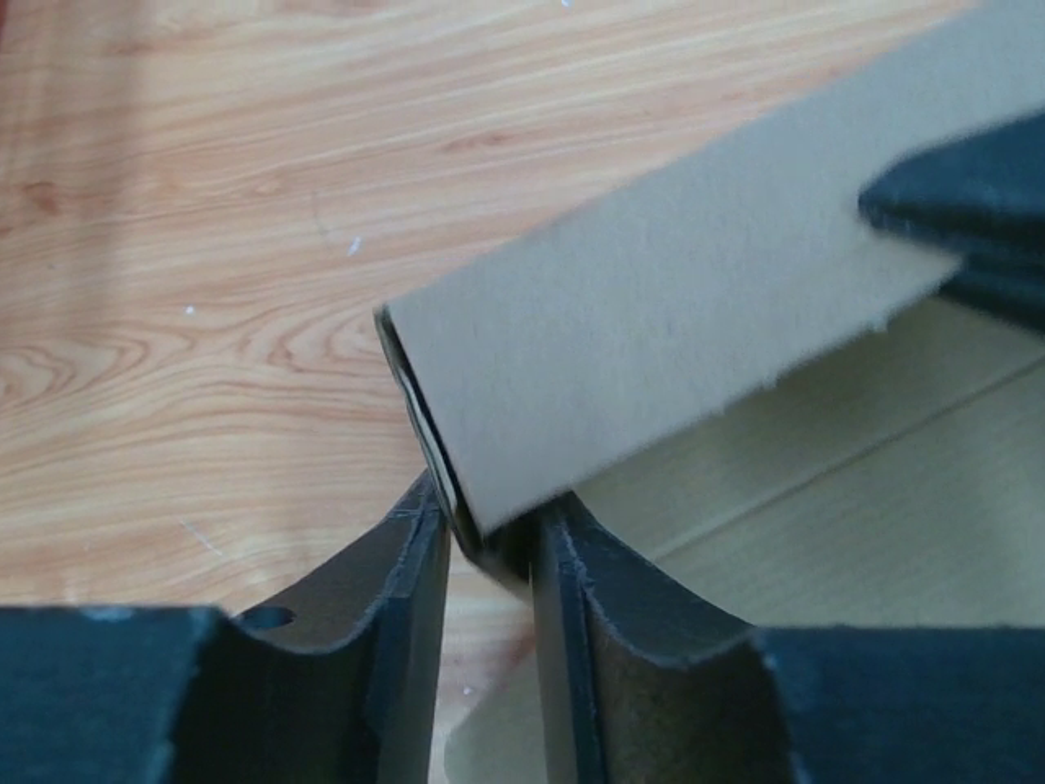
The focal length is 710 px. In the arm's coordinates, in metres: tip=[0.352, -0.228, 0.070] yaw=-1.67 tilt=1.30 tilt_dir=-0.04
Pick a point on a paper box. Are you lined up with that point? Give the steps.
Paper box: at (671, 311)
Going straight down, the gripper lands at: (489, 481)
Gap right in the picture ~ 0.039 m
Gap up in the picture ~ 0.017 m
Picture right, in the arm's axes = (cos(yaw), sin(yaw)) = (cos(-1.67), sin(-1.67)) = (-0.099, -0.995)
Picture up, in the arm's axes = (-sin(yaw), cos(yaw)) = (0.995, -0.099)
Move = gap right * picture right + gap up * picture up = 0.039 * (-0.099, -0.995) + 0.017 * (0.995, -0.099) = (0.013, -0.040) m
Goal = tip + move = (0.352, -0.228) + (0.013, -0.040) = (0.365, -0.268) m
Distance to move = sqrt(0.013**2 + (-0.040)**2) = 0.042 m
Lined up (within 0.02 m)? 0.042 >= 0.02, so no
